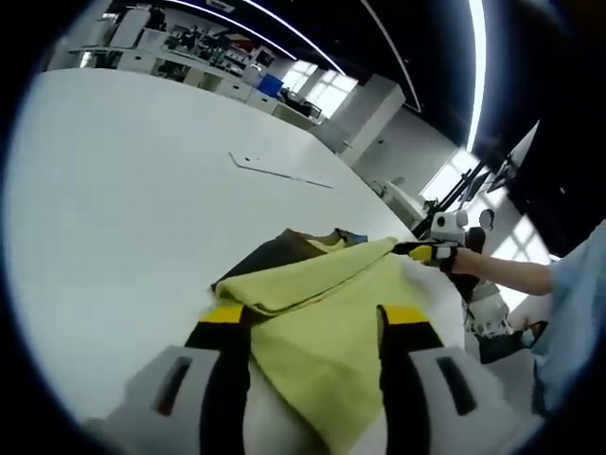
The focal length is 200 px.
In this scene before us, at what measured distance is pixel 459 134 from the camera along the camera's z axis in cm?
339.1

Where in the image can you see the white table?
(123, 190)

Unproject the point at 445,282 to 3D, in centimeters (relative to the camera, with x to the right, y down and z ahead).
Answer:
(50.5, 22.4, 60.8)

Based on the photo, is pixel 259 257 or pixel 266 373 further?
pixel 259 257

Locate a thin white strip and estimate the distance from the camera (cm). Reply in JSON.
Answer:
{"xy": [279, 171], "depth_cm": 38.6}

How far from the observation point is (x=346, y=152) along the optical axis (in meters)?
4.060

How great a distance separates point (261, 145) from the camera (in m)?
0.439

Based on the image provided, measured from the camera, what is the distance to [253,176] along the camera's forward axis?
307 mm

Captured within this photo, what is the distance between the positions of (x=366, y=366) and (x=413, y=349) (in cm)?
12.5

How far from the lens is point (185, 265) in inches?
5.21

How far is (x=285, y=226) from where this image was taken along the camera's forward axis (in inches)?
10.30

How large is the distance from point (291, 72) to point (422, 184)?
18.919 ft

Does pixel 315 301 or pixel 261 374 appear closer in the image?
pixel 261 374

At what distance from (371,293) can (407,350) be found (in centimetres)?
20.3

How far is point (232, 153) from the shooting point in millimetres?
320

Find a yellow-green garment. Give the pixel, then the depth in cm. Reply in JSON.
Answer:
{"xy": [326, 308], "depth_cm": 18.4}

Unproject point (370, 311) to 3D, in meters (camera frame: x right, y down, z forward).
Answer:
(0.072, 0.109, 0.221)

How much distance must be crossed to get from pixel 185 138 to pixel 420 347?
1.221ft

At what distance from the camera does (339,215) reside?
0.406 metres

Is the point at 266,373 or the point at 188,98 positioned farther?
the point at 188,98
